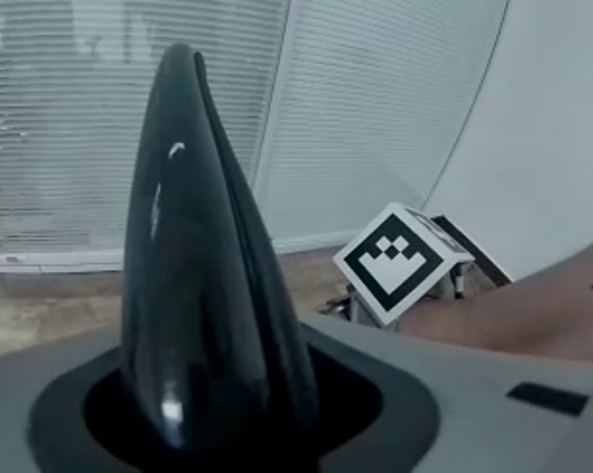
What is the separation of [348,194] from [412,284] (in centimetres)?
127.2

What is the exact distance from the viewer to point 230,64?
2.551ft

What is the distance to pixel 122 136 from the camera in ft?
2.573

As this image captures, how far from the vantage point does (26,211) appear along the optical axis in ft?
2.616

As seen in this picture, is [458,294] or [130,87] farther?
[130,87]

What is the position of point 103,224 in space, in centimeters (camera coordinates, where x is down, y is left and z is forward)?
(-1.9, 74.8, 98.7)

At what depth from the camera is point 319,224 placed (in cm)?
149.7

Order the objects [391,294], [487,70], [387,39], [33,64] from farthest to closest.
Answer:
[487,70] > [387,39] > [33,64] > [391,294]

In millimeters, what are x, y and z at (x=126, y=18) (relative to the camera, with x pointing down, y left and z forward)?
(-584, 441, 553)

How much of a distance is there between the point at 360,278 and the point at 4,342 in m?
1.308

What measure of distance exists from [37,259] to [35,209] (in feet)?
0.957

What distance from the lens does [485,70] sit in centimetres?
130.6

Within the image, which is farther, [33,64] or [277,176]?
[277,176]

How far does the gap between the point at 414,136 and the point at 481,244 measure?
2.951 ft

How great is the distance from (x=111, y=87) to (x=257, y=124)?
1.673 feet

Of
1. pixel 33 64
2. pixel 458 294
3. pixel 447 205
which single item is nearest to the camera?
pixel 458 294

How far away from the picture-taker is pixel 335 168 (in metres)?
1.278

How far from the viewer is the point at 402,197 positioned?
1674 mm

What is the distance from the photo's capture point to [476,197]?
1.704 metres

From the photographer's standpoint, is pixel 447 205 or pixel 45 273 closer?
pixel 45 273

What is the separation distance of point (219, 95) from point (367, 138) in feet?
2.267

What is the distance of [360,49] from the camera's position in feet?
3.029

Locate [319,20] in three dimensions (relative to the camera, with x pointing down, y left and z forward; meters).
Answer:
(-0.681, -0.106, 0.787)
